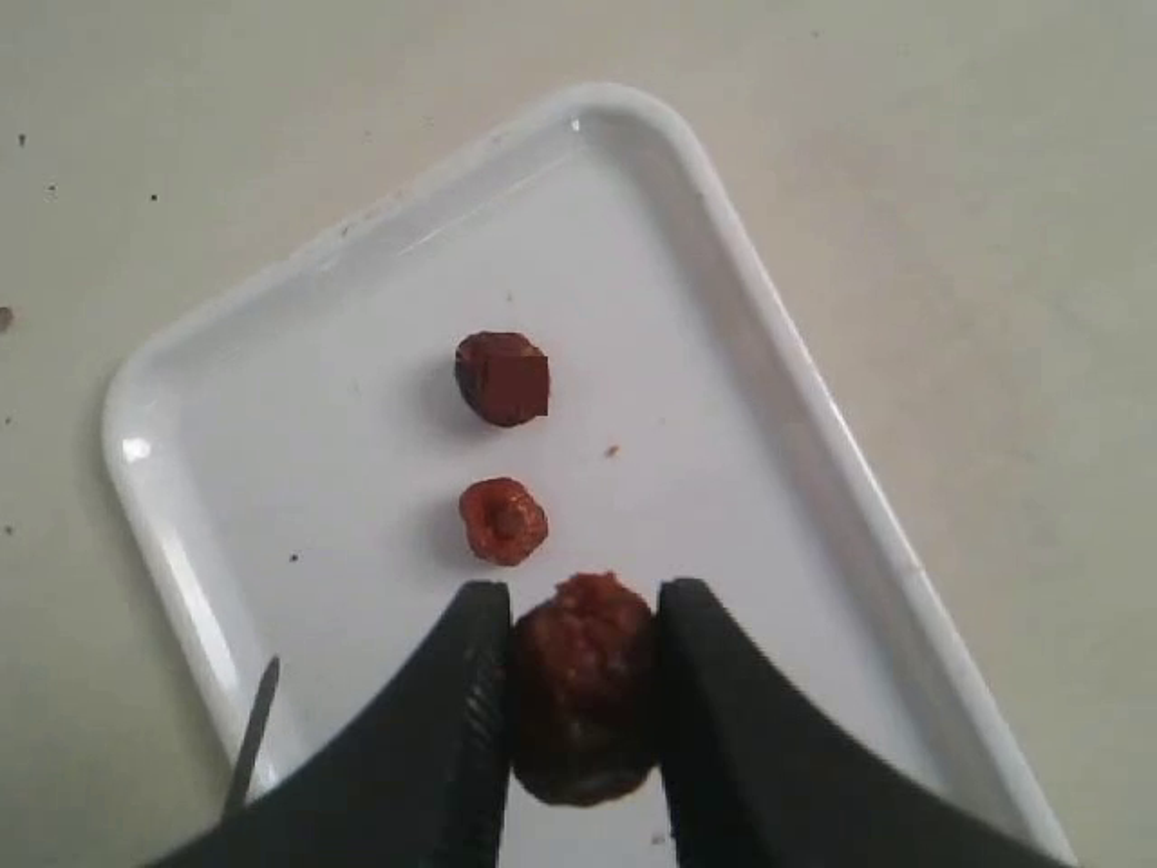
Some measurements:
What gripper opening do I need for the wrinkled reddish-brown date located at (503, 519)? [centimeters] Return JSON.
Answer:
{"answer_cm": 2.4}
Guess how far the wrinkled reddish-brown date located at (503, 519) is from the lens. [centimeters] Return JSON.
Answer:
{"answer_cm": 23.3}
